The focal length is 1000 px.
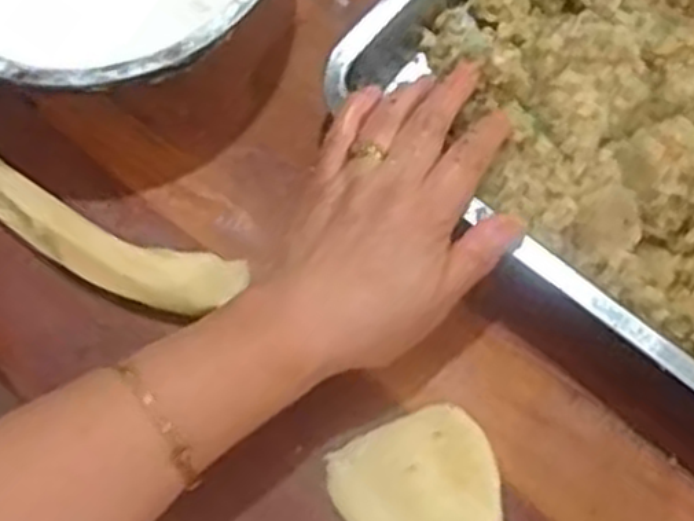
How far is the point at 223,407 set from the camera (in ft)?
1.495

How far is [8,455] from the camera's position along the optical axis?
1.339ft

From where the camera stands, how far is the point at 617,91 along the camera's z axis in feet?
1.760

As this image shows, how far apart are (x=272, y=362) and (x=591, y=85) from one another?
0.228 metres

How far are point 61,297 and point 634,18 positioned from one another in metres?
0.350

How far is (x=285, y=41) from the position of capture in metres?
0.596

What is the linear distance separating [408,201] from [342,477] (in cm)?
14.0

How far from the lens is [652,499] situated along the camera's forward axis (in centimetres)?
50.6

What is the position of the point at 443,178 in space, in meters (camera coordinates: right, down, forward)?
(0.047, -0.042, 0.496)

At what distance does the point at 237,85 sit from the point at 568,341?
0.243m

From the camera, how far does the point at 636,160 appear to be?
52.0 centimetres

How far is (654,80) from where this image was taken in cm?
55.7

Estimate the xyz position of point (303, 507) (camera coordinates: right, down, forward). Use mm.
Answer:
(-22, 121, 505)

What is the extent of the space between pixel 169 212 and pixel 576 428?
9.67 inches

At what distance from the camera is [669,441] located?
20.18 inches

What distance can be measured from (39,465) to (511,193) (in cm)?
27.2

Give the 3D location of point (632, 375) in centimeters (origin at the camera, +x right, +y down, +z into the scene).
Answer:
(14.5, 5.8, 52.2)

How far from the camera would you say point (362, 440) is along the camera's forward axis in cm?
51.5
